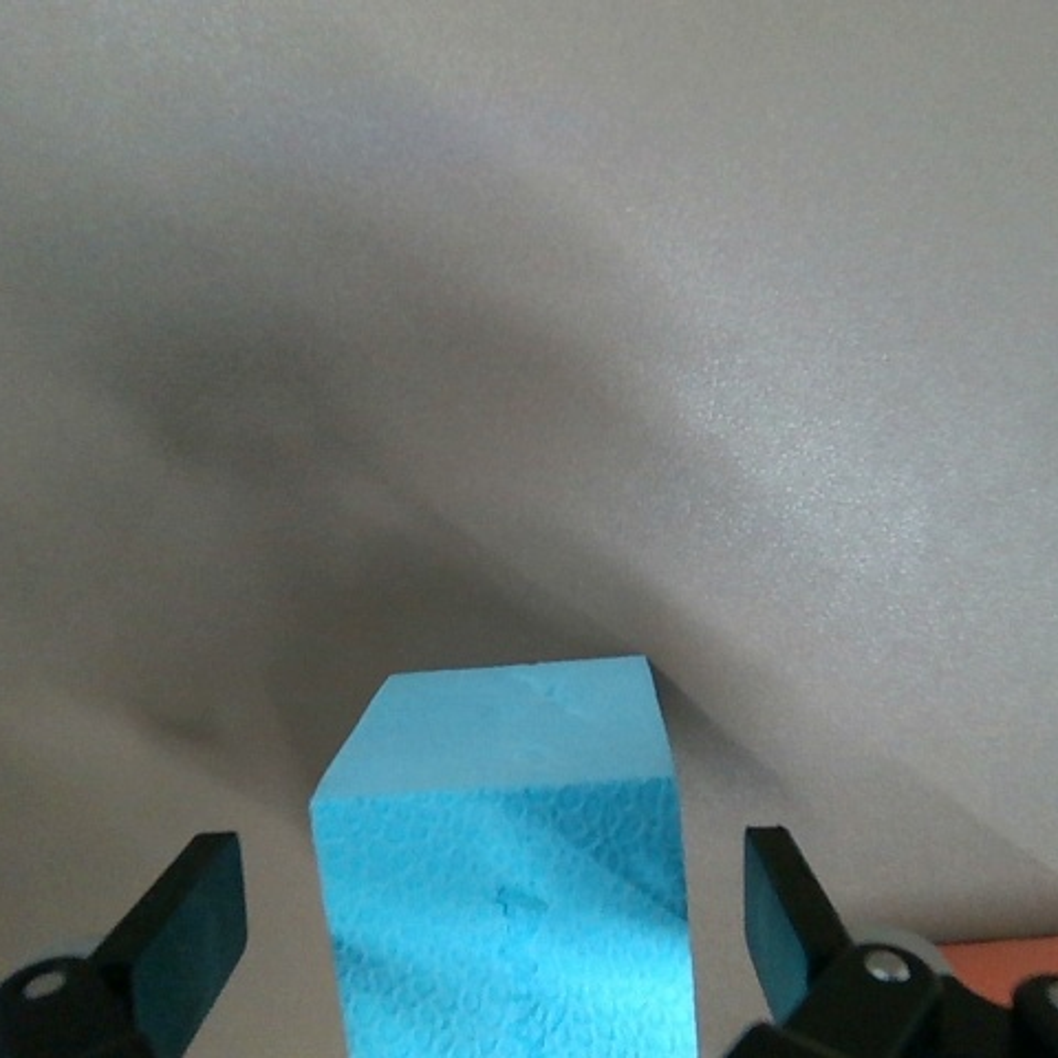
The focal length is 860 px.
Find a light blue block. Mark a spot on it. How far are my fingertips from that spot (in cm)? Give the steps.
Where the fingertips would meet: pixel (494, 843), depth ≈ 16.4 cm
Light blue block: pixel (494, 810), depth ≈ 13.3 cm
Forward = object depth - fingertip depth = 13.3 - 16.4 = -3.1 cm
Right of the fingertips ≈ 0.2 cm
Down from the fingertips ≈ -1.7 cm
Total distance = √(forward² + right² + down²) = √((-3.1)² + 0.2² + (-1.7)²) = 3.5 cm
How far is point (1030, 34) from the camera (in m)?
0.165
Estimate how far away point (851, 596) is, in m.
0.186
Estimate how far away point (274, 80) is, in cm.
17.2
